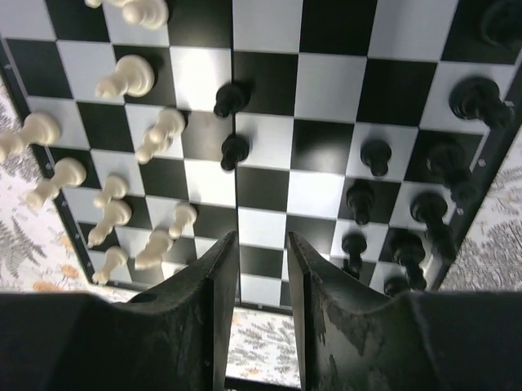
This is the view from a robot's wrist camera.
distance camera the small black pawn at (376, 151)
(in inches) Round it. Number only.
6
